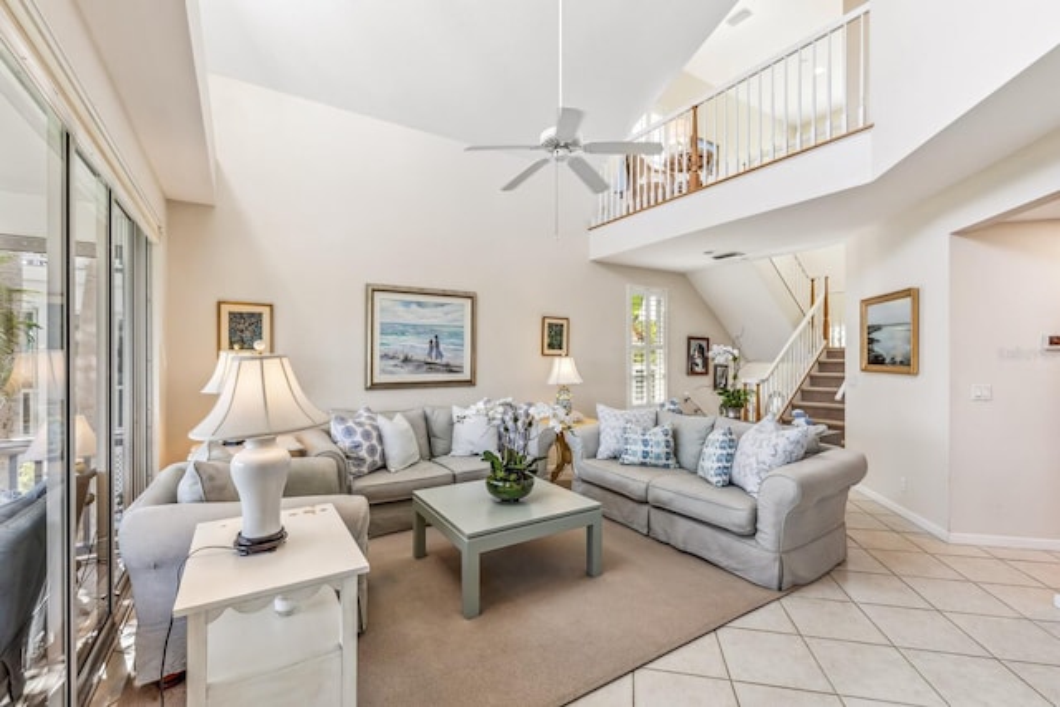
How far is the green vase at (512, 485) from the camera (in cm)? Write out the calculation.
Endpoints: (486, 488), (534, 483)
True span ≈ 29.5 cm
Apparent span = √((534 - 486)² + (488 - 483)²) = 48 px
Focal length ≈ 470 px
Depth = focal length × true span / apparent span = 470 × 29.5 / 48 = 288.9 cm
